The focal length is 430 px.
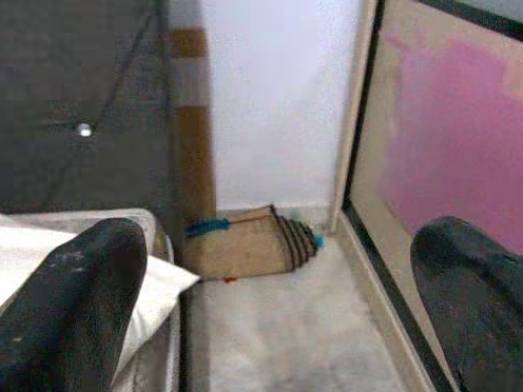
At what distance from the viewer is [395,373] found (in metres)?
0.90

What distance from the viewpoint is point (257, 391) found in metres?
0.85

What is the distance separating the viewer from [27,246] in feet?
1.51

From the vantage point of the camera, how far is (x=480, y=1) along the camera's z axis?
0.67 metres

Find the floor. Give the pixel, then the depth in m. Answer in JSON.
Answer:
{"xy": [292, 377], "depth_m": 0.886}

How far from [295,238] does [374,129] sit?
0.35 m

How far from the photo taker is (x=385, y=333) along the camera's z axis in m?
0.97

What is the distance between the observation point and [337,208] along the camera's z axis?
1.25m

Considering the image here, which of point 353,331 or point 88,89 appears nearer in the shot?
point 88,89

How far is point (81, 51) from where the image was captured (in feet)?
2.02

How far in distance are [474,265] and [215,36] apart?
100.3 centimetres

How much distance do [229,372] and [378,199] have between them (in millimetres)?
517

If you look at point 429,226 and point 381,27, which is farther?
point 381,27

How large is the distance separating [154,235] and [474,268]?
644 millimetres

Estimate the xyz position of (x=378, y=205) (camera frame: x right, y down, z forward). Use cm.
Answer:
(27.6, 2.2, 102.9)

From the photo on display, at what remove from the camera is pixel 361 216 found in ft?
3.73

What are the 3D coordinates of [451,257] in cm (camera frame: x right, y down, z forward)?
(3.8, 1.2, 8.5)
